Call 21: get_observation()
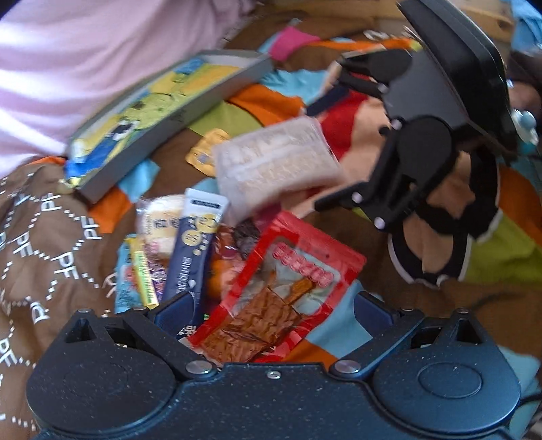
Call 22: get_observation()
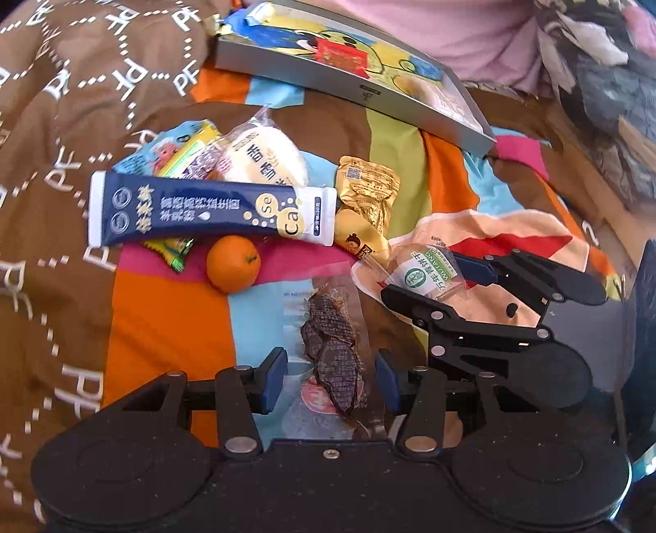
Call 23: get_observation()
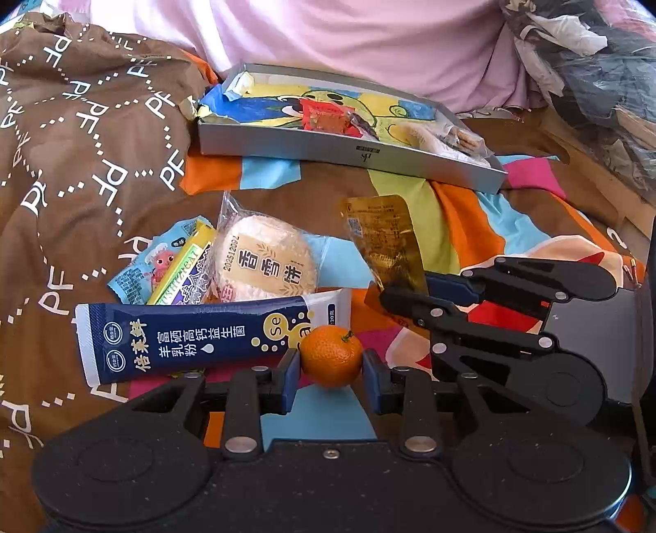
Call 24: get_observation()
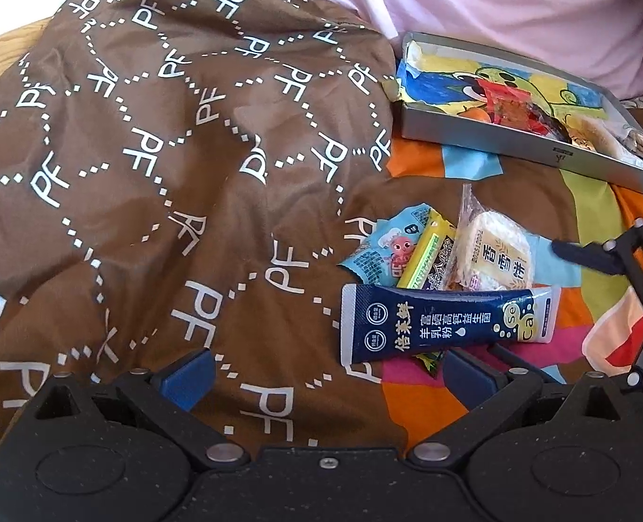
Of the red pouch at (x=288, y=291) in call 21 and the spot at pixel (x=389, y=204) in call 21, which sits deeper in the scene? The red pouch at (x=288, y=291) in call 21, by depth.
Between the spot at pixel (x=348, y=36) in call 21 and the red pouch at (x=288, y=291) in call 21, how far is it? Around 49.5 centimetres, point to point.
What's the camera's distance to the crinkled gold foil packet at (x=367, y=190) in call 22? 26.9 centimetres or so.
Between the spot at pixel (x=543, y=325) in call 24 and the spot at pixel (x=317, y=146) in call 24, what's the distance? Estimated: 21.2 centimetres.
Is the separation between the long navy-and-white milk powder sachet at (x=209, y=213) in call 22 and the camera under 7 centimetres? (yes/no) no
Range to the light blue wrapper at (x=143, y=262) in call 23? The camera is 18.1 centimetres from the light blue wrapper at (x=143, y=262) in call 23.
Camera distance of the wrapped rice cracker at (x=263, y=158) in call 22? It's 20.4 centimetres away.
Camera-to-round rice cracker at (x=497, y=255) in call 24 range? 22.2 centimetres.
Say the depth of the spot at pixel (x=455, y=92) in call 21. About 10.9 centimetres from the camera.
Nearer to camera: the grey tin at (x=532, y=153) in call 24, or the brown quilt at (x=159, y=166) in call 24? Going with the brown quilt.
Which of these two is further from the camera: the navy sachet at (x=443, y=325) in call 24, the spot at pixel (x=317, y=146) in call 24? The farther one is the spot at pixel (x=317, y=146) in call 24.
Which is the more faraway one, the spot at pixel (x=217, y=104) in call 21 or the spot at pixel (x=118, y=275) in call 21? It would be the spot at pixel (x=217, y=104) in call 21.
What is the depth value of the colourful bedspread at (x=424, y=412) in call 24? Close to 17.5 centimetres.
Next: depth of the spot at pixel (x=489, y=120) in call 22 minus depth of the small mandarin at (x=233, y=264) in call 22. It's 20.5 centimetres farther away.
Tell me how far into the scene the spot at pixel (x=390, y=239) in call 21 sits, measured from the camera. It's roughly 20.0 centimetres from the lens.
